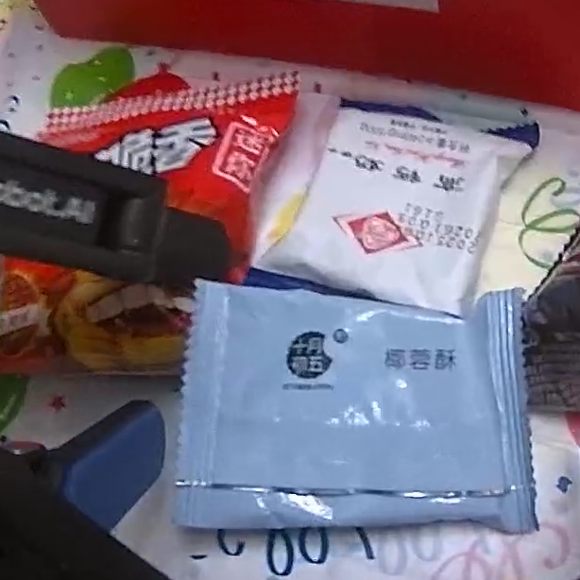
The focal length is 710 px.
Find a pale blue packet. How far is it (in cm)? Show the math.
Pixel: (321, 410)
Edge pixels: (183, 404), (527, 412)
Span in the image = √((527 - 183)² + (412 - 404)²) = 344 px
Actual span ≈ 8.1 cm
Distance = focal length · actual span / span in the image = 710 · 8.1 / 344 = 16.7 cm
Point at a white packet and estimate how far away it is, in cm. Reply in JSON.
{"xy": [400, 210], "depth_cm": 19.5}
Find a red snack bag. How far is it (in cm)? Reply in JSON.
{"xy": [59, 320], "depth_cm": 17.6}
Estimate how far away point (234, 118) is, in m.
0.215
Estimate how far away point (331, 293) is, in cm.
19.2
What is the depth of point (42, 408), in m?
0.200
